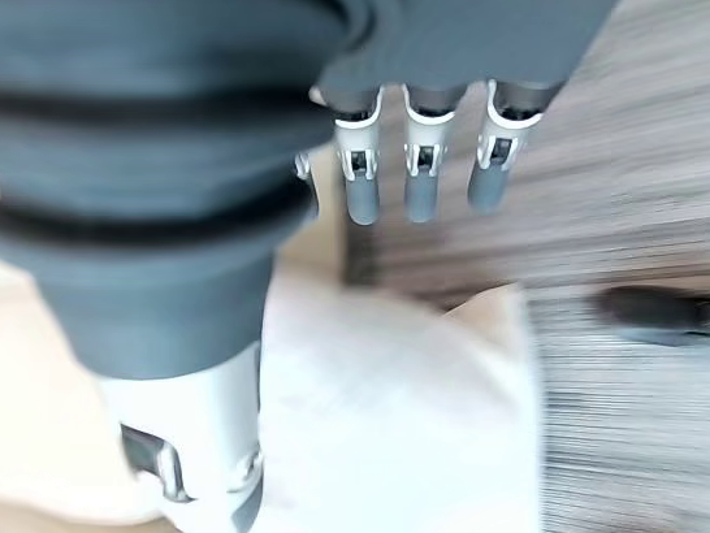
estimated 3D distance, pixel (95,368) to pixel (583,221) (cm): 59.5
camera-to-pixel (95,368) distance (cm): 6.9
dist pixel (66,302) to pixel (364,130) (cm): 11.1
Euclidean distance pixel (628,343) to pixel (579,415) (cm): 10.5
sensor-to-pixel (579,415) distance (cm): 50.8
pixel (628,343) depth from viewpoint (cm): 50.8
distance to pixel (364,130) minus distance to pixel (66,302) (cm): 8.7
